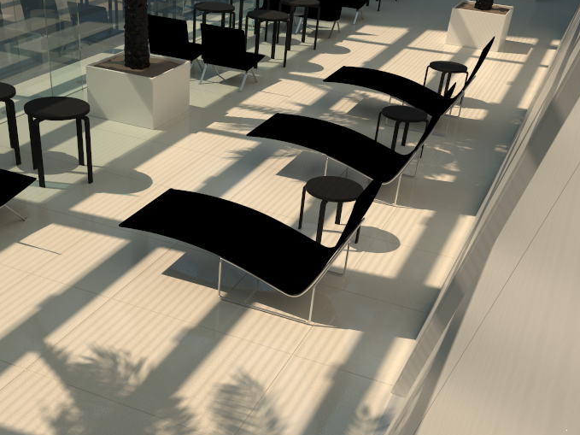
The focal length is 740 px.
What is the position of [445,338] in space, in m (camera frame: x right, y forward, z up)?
(0.51, 2.47, -0.40)

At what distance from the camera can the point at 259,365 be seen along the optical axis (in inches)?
216

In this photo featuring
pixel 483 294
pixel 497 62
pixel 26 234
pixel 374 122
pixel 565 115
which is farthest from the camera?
pixel 497 62

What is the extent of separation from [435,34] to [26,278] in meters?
11.9

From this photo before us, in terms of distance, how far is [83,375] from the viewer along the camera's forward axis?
5.17 meters

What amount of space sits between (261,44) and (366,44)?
2.02m

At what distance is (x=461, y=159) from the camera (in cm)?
985

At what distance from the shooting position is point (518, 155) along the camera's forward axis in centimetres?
489

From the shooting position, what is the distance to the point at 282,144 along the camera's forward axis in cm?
982

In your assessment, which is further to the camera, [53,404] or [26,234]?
[26,234]

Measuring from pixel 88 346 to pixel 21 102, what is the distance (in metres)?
5.47

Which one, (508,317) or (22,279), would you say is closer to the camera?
(508,317)

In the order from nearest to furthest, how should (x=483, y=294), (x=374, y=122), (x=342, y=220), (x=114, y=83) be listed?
1. (x=483, y=294)
2. (x=342, y=220)
3. (x=114, y=83)
4. (x=374, y=122)

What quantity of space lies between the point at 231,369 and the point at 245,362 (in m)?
0.14

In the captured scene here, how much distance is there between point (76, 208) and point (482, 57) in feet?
18.7

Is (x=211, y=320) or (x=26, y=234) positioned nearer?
(x=211, y=320)

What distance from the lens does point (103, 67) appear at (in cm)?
1005

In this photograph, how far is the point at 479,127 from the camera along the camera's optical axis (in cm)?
1105

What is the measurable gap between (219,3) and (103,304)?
847cm

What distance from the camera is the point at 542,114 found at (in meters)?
4.47

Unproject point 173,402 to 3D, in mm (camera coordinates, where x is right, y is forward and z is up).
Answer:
(-800, 4998, -1271)

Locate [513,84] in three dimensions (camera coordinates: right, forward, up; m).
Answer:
(3.68, 13.27, 2.13)

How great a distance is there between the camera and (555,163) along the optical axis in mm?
1880
